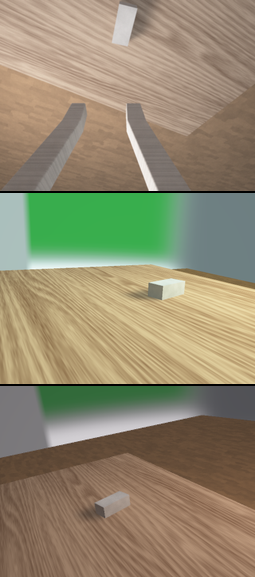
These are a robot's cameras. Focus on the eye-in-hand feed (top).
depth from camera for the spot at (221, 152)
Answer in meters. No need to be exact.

2.22m

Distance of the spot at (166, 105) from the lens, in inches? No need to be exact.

21in

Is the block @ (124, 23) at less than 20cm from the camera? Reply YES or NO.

NO

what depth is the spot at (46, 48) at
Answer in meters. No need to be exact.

0.40m

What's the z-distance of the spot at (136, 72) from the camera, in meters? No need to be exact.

0.45m

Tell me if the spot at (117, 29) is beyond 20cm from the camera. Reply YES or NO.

YES

